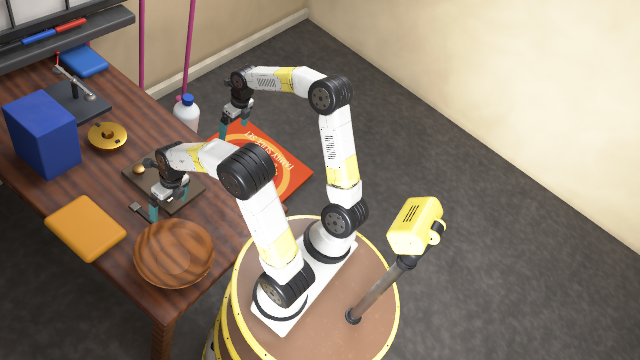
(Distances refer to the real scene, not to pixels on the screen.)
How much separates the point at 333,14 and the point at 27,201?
2961 millimetres

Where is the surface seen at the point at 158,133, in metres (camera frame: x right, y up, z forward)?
(-0.657, 0.189, 1.880)

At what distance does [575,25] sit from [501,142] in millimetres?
1016

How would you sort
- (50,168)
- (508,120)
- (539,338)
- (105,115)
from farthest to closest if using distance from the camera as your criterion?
1. (508,120)
2. (539,338)
3. (105,115)
4. (50,168)

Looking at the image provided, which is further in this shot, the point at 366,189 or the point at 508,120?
the point at 508,120

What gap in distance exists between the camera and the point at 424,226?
1055 millimetres

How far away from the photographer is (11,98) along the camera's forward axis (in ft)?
5.806

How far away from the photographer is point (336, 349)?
1423 mm

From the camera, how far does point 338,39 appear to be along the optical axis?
399.8 cm

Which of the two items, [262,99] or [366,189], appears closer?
[366,189]

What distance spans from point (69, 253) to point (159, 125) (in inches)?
34.33

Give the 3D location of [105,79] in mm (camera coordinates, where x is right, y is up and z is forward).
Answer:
(-912, 428, 1965)

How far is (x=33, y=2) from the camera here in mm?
1729

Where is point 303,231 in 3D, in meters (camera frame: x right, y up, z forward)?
(-0.059, -0.183, 1.644)

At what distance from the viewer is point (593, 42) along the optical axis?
2.915m

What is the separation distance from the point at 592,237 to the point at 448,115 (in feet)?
4.651

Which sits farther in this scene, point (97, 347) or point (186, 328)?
point (186, 328)

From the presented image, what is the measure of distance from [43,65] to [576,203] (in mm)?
3603

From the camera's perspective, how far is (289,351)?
137.6 centimetres

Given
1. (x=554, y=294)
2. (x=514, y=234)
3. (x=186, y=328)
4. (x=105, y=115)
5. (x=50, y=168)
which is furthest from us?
(x=514, y=234)

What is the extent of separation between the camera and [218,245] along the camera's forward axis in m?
1.665

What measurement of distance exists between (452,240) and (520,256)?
51.3 cm

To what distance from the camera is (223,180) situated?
3.405 ft
